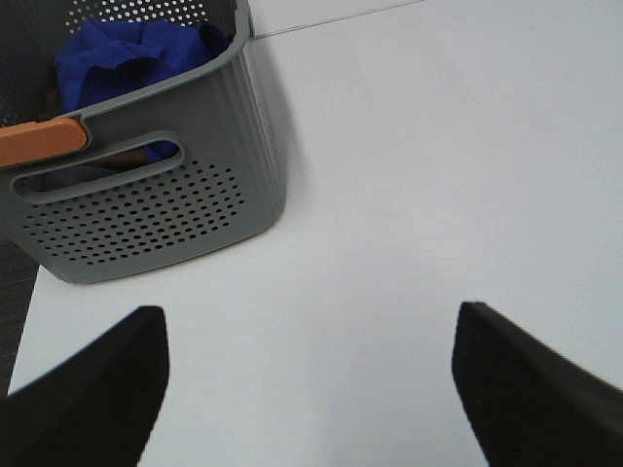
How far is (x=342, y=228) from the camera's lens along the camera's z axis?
455 mm

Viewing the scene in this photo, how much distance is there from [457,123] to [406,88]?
0.282 ft

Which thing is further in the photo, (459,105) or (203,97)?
(459,105)

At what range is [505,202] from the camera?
44.6 centimetres

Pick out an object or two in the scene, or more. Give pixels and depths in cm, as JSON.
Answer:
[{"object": "grey perforated basket", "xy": [146, 214], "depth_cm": 38.8}, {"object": "towel", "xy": [136, 53], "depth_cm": 52.5}]

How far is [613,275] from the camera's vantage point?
1.262ft

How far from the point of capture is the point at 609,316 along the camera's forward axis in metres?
0.364

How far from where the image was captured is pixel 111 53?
526 millimetres

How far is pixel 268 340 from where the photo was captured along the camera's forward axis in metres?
0.393

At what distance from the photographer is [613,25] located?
59.2 centimetres

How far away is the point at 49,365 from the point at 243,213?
0.207m

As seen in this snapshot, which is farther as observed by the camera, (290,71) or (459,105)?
(290,71)

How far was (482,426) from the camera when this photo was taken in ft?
0.347

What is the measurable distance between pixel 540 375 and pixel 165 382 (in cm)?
8.5

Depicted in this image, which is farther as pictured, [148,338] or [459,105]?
[459,105]

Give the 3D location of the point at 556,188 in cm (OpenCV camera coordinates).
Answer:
(22.8, -2.2, 44.8)

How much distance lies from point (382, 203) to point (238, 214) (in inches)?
5.54

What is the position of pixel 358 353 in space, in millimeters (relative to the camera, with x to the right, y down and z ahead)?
(38, 110, 375)
